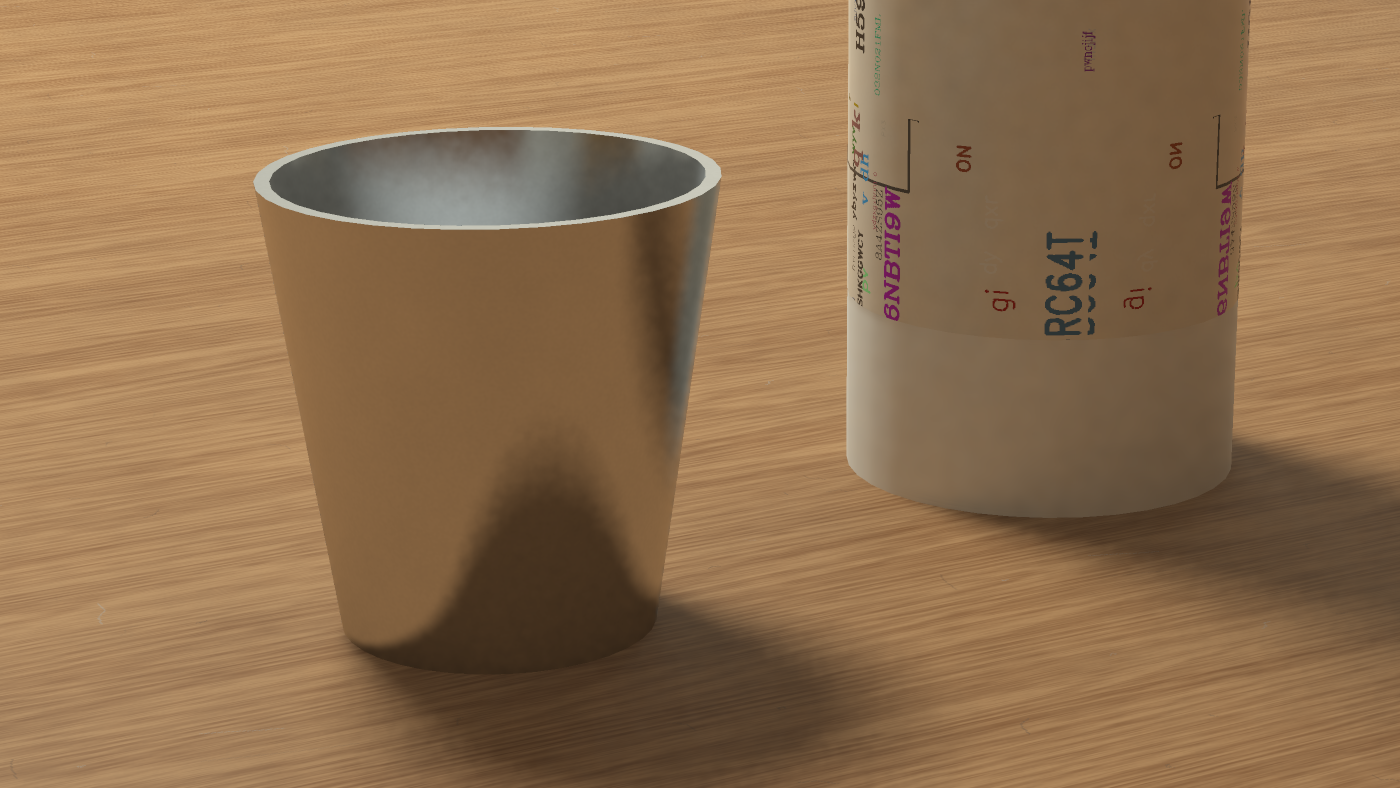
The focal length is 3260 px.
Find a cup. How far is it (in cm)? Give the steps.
Position in the image: (492, 380)
Endpoints: (297, 401), (688, 401)
Size in pixels = 688 - 297 = 391 px
Physical size ≈ 7.4 cm
Distance from the camera = focal length · physical size / size in pixels = 3260 · 7.4 / 391 = 61.7 cm
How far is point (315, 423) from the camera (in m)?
0.619
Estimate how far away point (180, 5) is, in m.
1.349
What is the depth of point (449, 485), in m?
0.605
